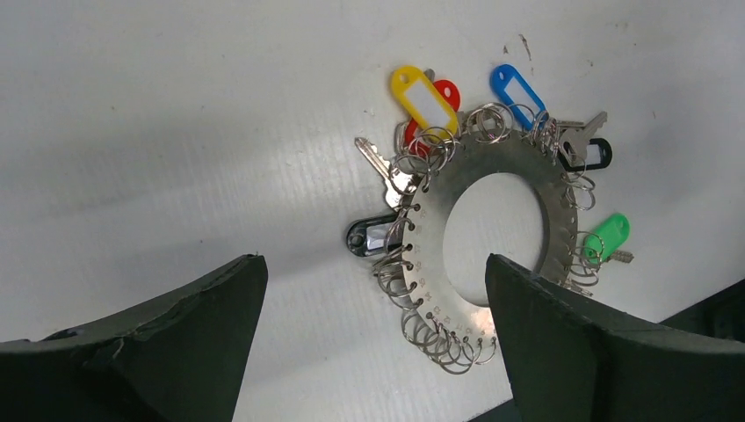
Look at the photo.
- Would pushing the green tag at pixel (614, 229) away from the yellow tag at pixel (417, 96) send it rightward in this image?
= yes
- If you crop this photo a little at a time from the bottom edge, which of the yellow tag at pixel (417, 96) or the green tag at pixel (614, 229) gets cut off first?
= the green tag
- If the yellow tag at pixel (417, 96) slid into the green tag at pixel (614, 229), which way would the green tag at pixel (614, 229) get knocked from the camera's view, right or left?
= right
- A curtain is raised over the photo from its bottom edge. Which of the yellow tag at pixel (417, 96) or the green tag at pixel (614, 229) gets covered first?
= the green tag
